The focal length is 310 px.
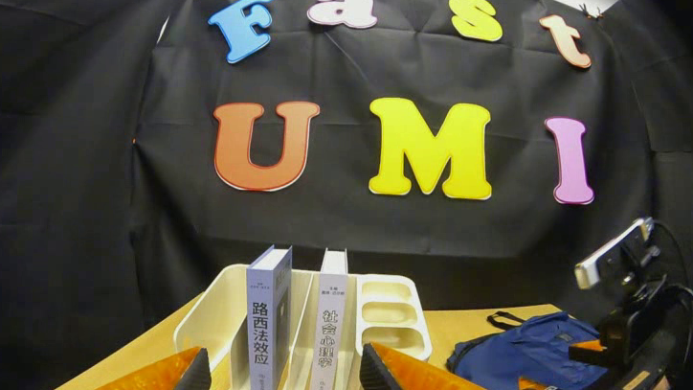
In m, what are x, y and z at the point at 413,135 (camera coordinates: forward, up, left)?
(0.790, 0.179, -0.180)

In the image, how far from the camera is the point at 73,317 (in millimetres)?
516

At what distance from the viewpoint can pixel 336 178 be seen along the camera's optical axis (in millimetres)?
792

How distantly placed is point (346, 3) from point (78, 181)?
1.00 m

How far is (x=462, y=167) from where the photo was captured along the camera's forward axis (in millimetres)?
782

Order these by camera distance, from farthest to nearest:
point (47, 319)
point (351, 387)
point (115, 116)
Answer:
point (115, 116) > point (47, 319) > point (351, 387)

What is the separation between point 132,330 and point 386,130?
3.304 ft

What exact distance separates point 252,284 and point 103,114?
74.7 cm

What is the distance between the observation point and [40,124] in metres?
0.46

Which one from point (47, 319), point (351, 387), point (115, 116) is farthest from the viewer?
point (115, 116)

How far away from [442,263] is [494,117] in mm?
478

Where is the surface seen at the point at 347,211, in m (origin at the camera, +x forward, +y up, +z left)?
(0.786, -0.047, -0.004)

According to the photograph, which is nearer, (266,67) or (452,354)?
(452,354)

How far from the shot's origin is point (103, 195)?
648 mm

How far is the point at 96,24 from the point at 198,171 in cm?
65.4

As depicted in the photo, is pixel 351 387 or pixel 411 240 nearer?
pixel 351 387

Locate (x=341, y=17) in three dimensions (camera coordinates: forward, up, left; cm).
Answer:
(81.7, 63.1, -1.5)

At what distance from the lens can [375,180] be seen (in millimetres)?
793

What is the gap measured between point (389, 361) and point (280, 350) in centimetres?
32.8

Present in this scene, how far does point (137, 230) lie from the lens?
2.421ft

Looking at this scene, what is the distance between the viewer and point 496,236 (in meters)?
0.77

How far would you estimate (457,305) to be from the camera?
2.574 feet
